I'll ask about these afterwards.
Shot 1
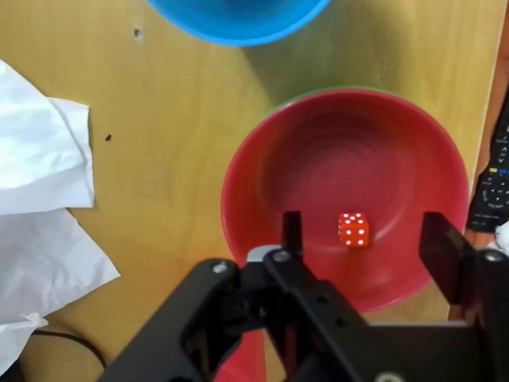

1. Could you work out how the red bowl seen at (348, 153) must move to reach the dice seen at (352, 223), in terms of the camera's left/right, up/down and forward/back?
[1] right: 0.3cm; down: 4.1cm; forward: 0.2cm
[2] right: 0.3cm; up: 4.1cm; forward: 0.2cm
1
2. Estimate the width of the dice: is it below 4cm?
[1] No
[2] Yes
2
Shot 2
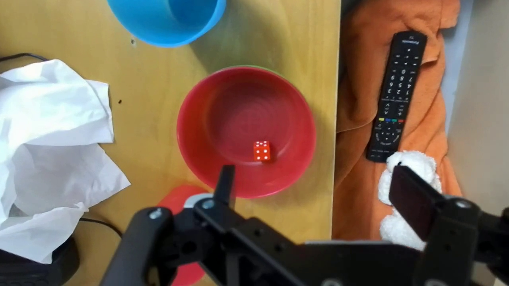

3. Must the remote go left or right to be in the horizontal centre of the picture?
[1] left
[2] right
1
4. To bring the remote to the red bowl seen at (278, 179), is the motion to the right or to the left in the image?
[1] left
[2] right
1
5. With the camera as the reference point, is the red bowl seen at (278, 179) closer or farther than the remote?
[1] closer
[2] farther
1
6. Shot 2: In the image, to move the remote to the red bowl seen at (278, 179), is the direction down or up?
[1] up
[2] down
2
